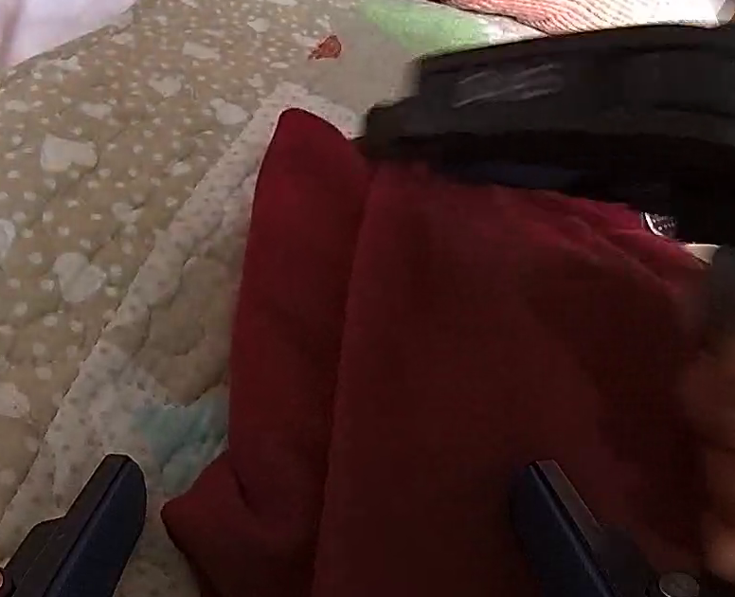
What distance separates pixel (681, 354) from the camera?
A. 142 mm
B. 74 mm
C. 39 mm
=> A
How far does the camera sit from pixel (348, 486)?
A. 346 mm
B. 96 mm
C. 658 mm
D. 182 mm
=> B
Looking at this photo, what's the depth of pixel (334, 474)?
A. 53 mm
B. 96 mm
=> B
Relative to pixel (457, 136), how far back does pixel (200, 250) sit?
A. 46 mm
B. 76 mm
=> A
distance from pixel (334, 474) to pixel (681, 354)?
A. 103 mm
B. 25 mm
C. 50 mm
=> A
